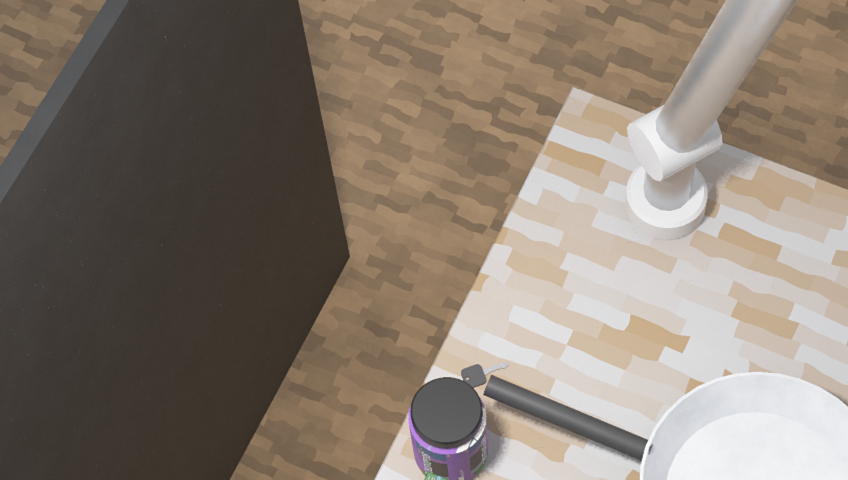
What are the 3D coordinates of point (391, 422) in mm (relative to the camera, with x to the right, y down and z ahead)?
(-47, 264, 2708)

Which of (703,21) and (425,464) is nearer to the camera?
(425,464)

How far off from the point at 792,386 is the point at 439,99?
47.01 inches

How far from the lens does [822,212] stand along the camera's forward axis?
78.15 inches

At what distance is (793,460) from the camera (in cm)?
186.1

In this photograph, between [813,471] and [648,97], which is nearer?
[813,471]

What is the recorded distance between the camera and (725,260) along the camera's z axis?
1.97 metres

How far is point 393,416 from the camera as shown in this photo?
8.897 ft

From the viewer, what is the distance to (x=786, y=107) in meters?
2.90

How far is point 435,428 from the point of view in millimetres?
1777

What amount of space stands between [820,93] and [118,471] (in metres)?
1.29

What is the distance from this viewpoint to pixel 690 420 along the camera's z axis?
6.131 ft

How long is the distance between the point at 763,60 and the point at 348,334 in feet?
2.59

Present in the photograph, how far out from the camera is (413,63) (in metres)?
2.98

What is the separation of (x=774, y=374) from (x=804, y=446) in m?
0.08

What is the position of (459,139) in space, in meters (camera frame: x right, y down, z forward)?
(0.055, -0.156, 2.910)

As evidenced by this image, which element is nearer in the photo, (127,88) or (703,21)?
(127,88)
